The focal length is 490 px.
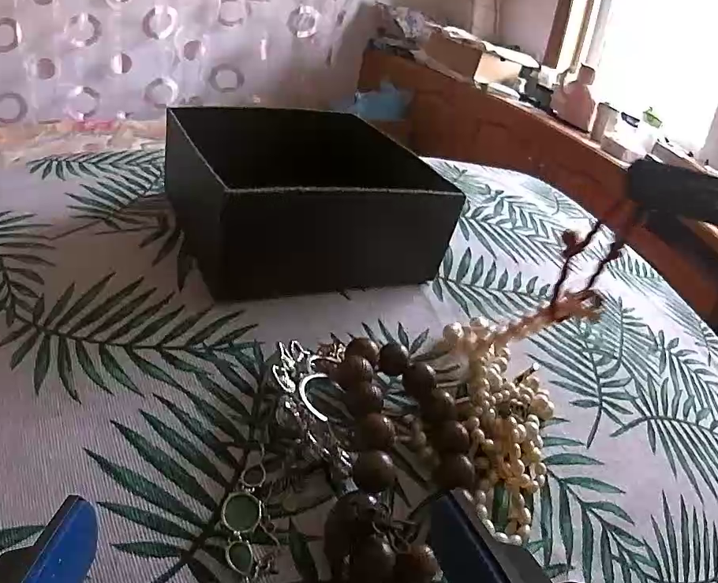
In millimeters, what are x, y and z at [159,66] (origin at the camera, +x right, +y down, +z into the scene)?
(-770, -974, 1757)

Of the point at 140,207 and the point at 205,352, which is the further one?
the point at 140,207

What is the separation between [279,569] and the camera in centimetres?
12.2

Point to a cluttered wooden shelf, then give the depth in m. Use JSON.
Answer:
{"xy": [502, 109], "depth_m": 1.582}

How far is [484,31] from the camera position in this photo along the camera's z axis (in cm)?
194.1

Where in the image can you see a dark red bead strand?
(607, 252)

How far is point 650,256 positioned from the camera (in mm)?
1199

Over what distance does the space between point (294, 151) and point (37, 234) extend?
0.17m

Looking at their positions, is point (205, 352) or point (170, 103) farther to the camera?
point (170, 103)

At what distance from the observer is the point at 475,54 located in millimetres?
1651

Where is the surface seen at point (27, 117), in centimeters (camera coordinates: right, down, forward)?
(-128.6, -77.7, 155.5)

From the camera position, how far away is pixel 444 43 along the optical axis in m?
1.77

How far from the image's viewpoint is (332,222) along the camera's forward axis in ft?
0.69

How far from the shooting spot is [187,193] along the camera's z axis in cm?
23.1

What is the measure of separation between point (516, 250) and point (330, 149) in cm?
14.9

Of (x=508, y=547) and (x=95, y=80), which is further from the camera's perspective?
(x=95, y=80)

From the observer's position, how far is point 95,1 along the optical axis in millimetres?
1455

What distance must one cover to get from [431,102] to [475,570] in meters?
1.98

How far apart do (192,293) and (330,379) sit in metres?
0.08
